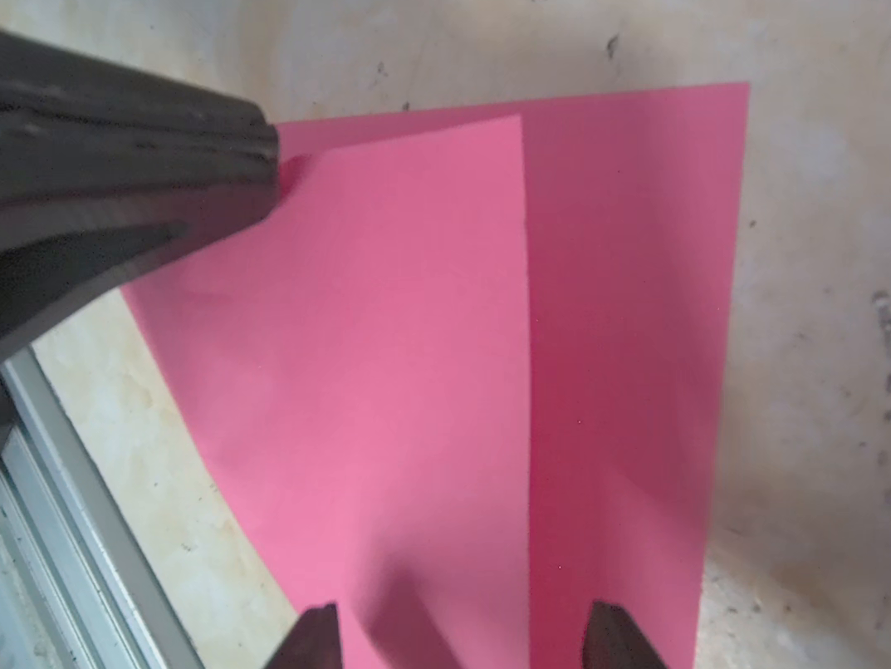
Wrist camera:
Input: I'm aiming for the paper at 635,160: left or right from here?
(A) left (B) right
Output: (B)
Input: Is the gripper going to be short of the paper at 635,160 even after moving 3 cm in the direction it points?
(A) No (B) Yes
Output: (B)
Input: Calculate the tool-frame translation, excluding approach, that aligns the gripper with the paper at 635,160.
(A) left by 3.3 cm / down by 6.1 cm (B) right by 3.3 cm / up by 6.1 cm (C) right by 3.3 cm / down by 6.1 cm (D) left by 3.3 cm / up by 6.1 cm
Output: (B)
